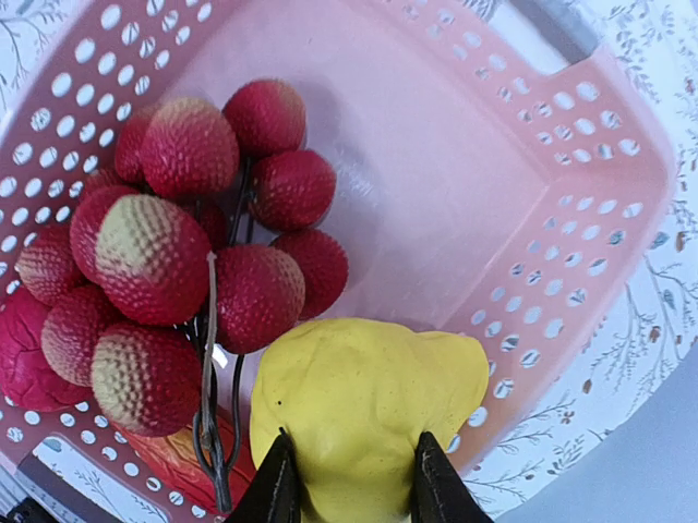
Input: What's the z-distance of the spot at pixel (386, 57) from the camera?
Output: 16.7 cm
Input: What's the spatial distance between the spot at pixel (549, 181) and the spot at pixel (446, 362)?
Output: 12.7 cm
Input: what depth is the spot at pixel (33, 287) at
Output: 11.4 cm
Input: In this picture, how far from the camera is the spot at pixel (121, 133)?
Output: 13.4 cm
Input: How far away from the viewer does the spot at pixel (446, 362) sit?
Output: 11.3 cm
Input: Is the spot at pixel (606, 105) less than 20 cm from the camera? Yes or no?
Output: yes
